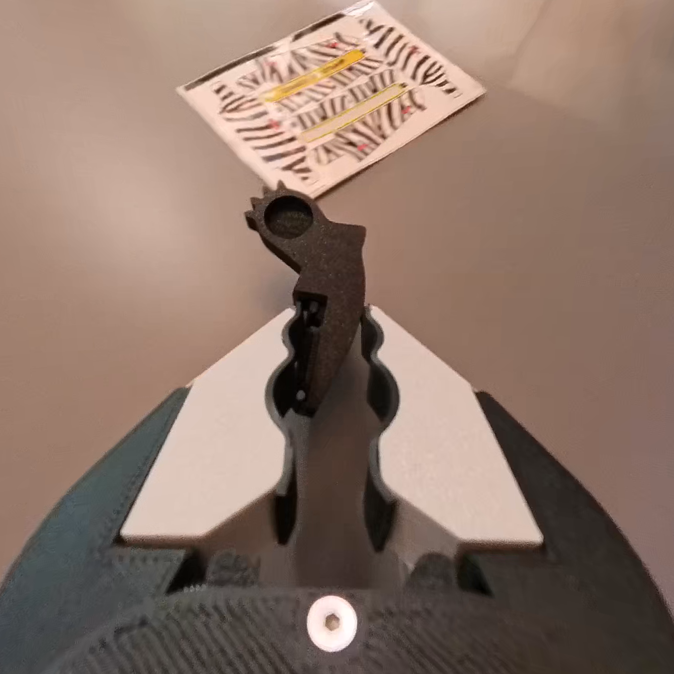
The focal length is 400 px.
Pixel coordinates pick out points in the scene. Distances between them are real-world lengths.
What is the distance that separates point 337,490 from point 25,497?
0.114m

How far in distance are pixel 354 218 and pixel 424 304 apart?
5.7 cm

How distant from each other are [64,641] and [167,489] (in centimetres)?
2.3

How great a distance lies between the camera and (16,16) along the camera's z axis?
0.771ft

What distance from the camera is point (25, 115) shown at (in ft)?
0.688

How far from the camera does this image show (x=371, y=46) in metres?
0.254

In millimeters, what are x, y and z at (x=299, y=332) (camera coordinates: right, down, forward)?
(-12, -1, 127)

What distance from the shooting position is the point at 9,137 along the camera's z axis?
203mm

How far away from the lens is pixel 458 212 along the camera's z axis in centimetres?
21.2

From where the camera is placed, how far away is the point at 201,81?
0.230 metres

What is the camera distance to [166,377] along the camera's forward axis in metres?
0.166

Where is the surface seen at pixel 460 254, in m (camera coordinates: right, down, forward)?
(0.062, -0.041, 0.202)

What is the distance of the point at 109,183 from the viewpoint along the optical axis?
0.199 meters

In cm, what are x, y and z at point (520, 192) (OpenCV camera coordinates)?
(9.9, -7.8, 22.0)

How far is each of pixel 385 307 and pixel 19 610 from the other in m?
0.157

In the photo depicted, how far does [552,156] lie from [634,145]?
0.054 m

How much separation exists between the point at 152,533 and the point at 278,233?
114 millimetres

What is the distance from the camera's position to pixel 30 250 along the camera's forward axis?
0.596ft
